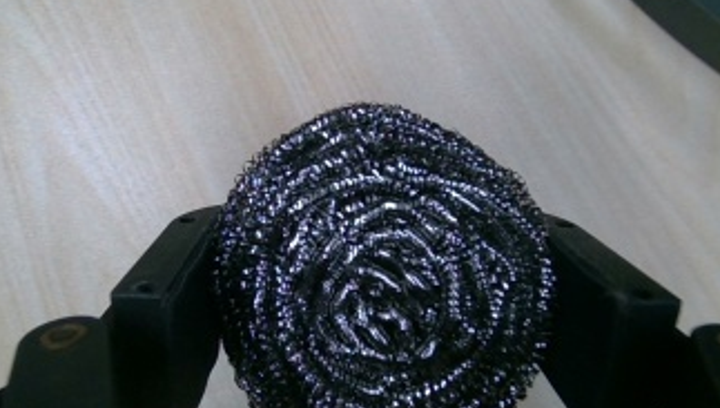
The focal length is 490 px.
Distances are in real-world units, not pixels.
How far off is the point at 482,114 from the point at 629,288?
0.259ft

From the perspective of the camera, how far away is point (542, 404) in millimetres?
134

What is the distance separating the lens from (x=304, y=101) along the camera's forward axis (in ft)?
0.454

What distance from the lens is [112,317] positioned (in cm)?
6.6

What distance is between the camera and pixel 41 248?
130 mm

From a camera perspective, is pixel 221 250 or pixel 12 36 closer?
pixel 221 250

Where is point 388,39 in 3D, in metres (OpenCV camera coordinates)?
(0.008, -0.048, 0.142)

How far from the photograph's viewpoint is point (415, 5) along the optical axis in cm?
14.3

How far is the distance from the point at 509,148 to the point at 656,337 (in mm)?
78

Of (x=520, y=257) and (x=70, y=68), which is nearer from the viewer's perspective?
(x=520, y=257)

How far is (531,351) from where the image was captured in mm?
81

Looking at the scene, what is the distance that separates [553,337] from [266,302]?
4.9cm

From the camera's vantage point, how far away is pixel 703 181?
0.142 meters

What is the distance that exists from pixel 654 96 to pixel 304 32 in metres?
0.102

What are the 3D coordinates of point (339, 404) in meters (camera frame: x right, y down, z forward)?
(-0.003, 0.031, 0.075)

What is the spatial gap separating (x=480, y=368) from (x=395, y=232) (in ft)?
0.085

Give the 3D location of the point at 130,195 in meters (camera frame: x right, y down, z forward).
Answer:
(-0.066, -0.003, 0.133)

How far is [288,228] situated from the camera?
0.244 feet

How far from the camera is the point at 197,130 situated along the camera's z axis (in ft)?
0.446

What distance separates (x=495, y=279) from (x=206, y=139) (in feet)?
0.305

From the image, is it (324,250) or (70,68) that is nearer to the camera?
(324,250)
